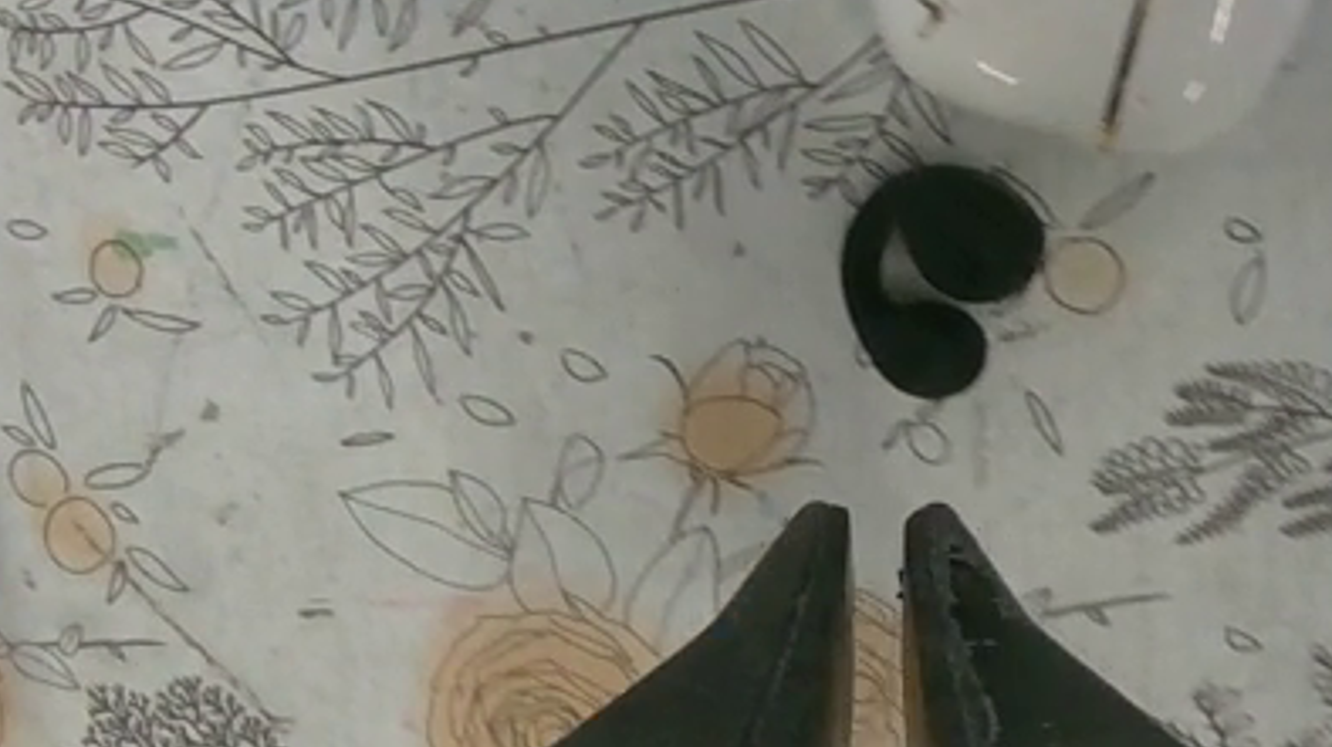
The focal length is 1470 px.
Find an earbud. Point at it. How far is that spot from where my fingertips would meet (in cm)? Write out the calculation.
Where the fingertips would meet: at (874, 538), depth ~ 14.9 cm
Earbud: at (944, 241), depth ~ 16.5 cm
Ahead = object depth - fingertip depth = 16.5 - 14.9 = 1.6 cm
Right of the fingertips ~ 0.8 cm
Down from the fingertips ~ -3.1 cm
Total distance = sqrt(ahead**2 + right**2 + down**2) = sqrt(1.6**2 + 0.8**2 + (-3.1)**2) = 3.6 cm
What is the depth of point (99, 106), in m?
0.195
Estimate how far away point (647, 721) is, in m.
0.091
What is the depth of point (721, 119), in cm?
17.6
